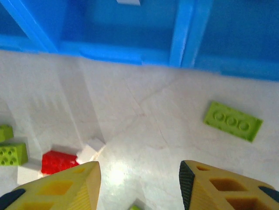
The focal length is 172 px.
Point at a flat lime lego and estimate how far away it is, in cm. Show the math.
Pixel: (232, 121)
Edges: (207, 111), (257, 131)
Size in pixels = sqrt((257 - 207)^2 + (131 - 111)^2) = 54 px
Actual size: about 6.5 cm
Depth = focal length * actual size / size in pixels = 172 * 6.5 / 54 = 20.7 cm
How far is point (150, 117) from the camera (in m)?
0.246
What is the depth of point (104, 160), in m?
0.266
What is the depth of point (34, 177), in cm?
27.4
